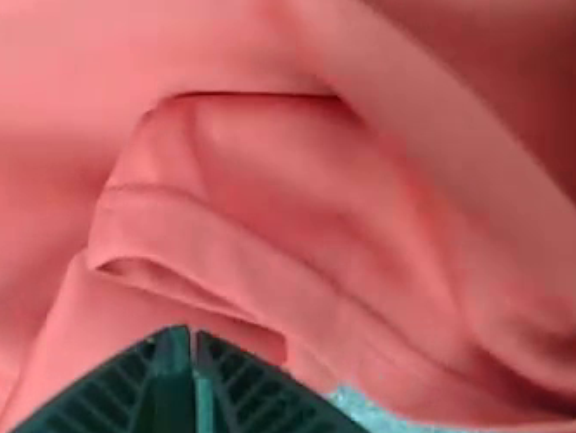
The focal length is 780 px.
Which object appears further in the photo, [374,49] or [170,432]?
[374,49]

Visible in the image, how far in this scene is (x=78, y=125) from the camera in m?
0.178

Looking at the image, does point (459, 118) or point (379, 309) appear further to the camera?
point (379, 309)

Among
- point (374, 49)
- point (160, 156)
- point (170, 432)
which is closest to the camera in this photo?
point (170, 432)

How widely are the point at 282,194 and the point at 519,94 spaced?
0.057 m

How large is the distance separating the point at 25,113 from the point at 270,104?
2.20 inches

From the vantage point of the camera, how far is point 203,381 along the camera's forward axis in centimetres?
11.7

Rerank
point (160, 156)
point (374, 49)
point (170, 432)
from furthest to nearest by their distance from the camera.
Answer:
point (160, 156) > point (374, 49) > point (170, 432)

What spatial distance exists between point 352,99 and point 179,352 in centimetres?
6.2

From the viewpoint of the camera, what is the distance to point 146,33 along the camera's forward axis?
16.1cm

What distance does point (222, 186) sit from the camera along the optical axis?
0.170m

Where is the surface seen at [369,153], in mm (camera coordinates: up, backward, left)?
(14, -179, -18)

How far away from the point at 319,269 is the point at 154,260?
0.037m

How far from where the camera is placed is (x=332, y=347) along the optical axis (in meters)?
0.179

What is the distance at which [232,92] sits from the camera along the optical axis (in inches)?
7.10

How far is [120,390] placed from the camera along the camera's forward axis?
11.4 cm

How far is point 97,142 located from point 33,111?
0.053ft

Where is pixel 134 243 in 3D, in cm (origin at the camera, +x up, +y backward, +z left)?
(-0.5, -15.8, 3.1)

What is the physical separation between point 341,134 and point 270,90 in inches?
0.75

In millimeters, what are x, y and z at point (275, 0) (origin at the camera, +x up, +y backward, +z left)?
(41, -149, 2)

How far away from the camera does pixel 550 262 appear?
0.151 m

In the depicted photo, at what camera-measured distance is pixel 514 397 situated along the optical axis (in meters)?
0.171
